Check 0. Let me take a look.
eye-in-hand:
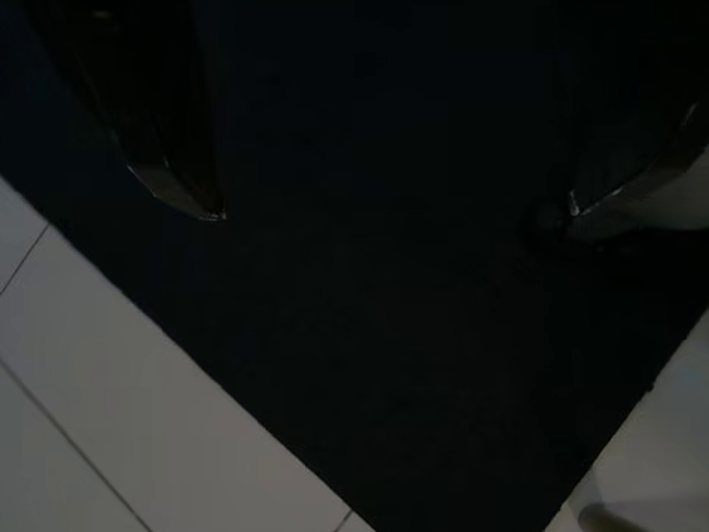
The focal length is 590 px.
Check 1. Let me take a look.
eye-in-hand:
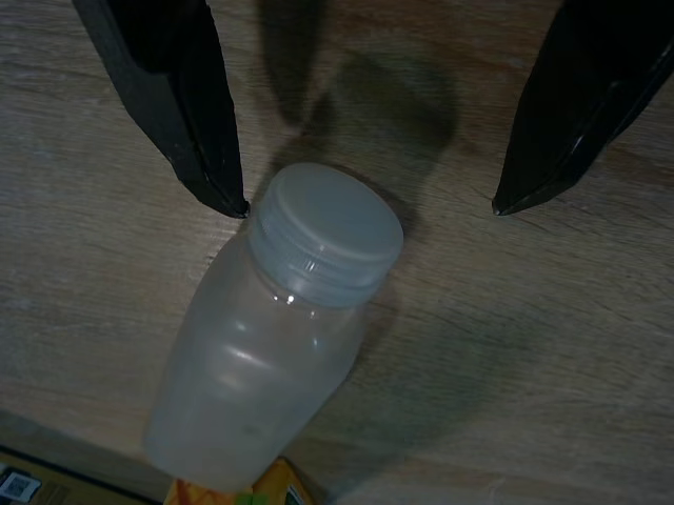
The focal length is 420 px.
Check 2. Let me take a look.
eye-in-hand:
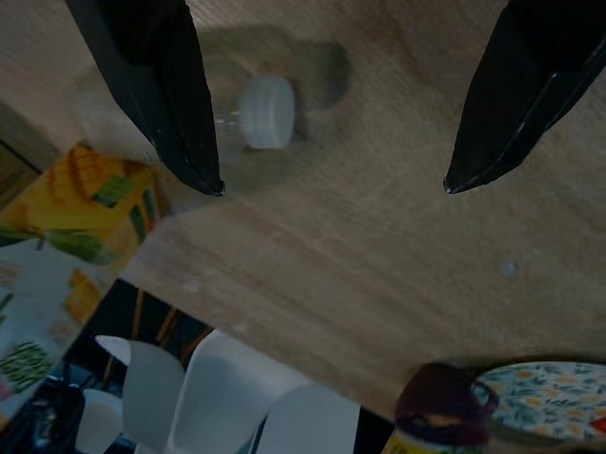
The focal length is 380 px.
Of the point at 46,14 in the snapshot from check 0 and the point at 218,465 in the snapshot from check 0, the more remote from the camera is the point at 218,465 in the snapshot from check 0.
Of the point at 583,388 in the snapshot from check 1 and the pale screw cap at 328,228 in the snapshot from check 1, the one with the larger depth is the point at 583,388 in the snapshot from check 1.
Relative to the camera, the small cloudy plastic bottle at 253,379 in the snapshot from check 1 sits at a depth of 11.4 centimetres.
